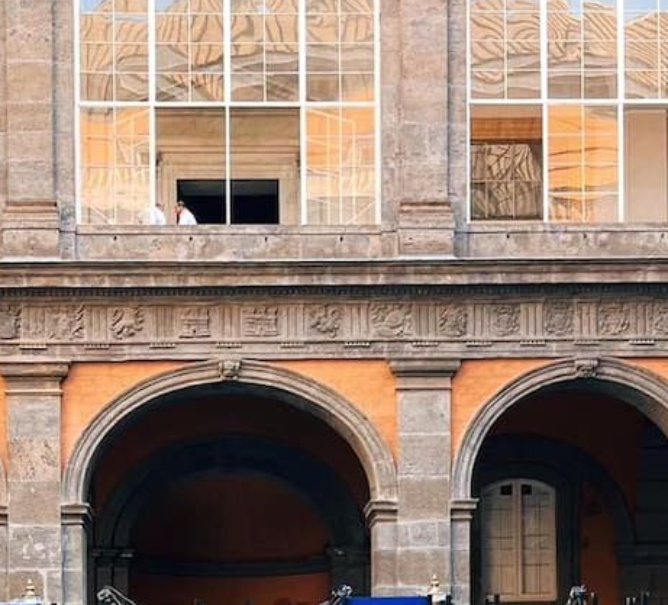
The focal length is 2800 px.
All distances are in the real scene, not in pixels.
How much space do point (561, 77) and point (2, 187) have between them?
7.23m

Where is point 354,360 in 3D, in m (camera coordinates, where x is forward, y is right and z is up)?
(34.83, 0.25, -0.72)

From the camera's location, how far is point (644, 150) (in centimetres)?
3603

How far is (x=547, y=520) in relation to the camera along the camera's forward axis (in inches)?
1619

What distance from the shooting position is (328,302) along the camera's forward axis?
34.8 meters

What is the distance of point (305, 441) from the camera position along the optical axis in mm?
40299

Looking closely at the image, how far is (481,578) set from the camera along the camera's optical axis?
4062cm

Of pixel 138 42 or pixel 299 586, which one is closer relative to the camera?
pixel 138 42

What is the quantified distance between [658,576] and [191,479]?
681 cm

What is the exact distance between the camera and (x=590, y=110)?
3579 cm

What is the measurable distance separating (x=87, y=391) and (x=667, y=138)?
8074 mm

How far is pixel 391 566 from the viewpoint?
114 ft

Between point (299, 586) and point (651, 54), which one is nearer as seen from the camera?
point (651, 54)

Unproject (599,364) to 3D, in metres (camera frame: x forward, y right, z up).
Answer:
(34.88, 3.28, -0.77)

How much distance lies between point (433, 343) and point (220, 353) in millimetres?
2642

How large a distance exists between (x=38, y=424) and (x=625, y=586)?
33.1 ft

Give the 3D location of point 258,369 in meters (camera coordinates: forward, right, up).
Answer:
(34.71, -0.93, -0.83)

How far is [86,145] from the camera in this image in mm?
35183

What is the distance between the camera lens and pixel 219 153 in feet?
117

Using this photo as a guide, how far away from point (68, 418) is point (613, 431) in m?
9.37

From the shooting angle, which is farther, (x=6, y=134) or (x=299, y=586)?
(x=299, y=586)
